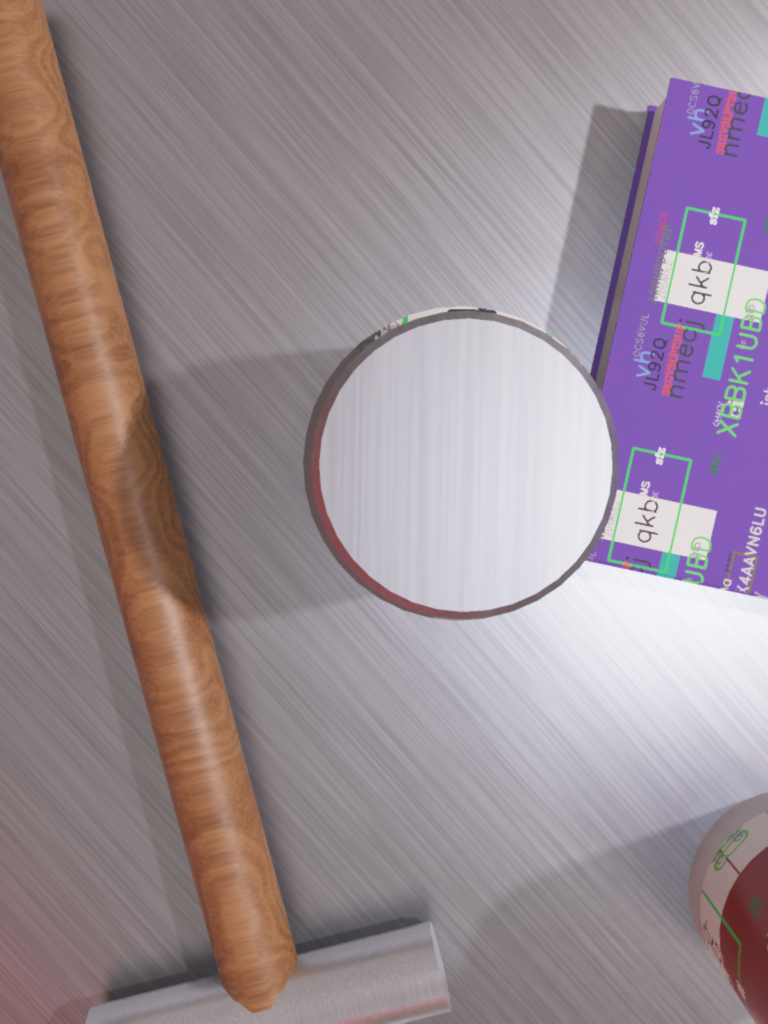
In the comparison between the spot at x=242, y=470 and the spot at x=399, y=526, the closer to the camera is the spot at x=399, y=526.
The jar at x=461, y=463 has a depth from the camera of 10.4 inches.
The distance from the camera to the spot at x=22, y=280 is 14.6 inches.
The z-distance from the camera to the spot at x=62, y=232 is 13.5 inches.
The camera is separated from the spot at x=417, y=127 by 14.5 inches.
